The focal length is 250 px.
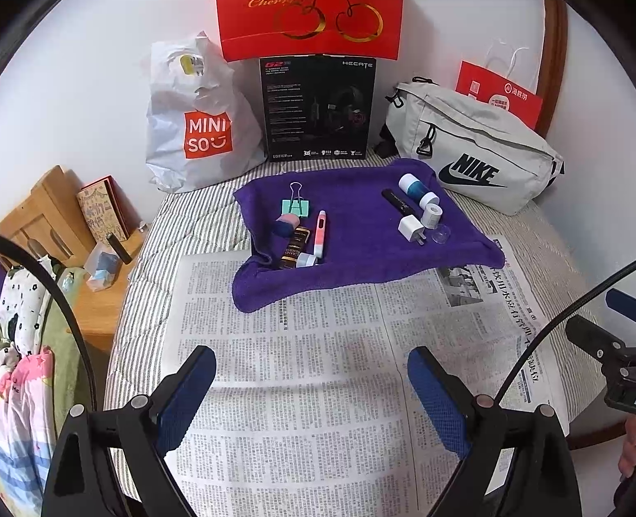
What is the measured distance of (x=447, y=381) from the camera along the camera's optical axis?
2.99 inches

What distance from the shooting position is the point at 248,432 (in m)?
0.20

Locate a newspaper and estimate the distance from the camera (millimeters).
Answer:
[315,383], 233 millimeters

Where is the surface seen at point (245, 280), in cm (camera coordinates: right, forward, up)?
(-8.2, 27.7, -2.5)

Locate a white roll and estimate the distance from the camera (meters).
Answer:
[431, 215], 0.362 meters

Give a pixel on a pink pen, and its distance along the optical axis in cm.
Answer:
(319, 234), 34.5 cm

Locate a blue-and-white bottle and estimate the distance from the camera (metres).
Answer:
[414,186], 0.401 metres

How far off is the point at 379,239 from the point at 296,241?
0.394ft

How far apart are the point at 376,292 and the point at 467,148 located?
33.9 centimetres

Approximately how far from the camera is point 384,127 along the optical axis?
1.775 ft

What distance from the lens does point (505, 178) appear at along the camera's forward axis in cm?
37.5

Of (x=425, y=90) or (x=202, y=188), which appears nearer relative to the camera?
(x=425, y=90)

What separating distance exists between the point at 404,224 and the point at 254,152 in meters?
0.32

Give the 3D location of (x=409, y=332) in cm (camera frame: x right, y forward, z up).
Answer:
(10.8, 27.2, -8.6)

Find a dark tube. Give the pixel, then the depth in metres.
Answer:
[294,245], 0.339 metres

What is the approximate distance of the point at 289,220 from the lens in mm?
357

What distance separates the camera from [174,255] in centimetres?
35.0

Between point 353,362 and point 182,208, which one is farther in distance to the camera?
point 182,208

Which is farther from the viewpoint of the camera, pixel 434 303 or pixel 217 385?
pixel 434 303

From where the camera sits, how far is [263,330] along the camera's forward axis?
0.28m

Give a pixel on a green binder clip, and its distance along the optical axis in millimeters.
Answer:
[296, 205], 385 millimeters

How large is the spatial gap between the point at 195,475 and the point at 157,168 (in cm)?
51.2

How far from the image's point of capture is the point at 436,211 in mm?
363
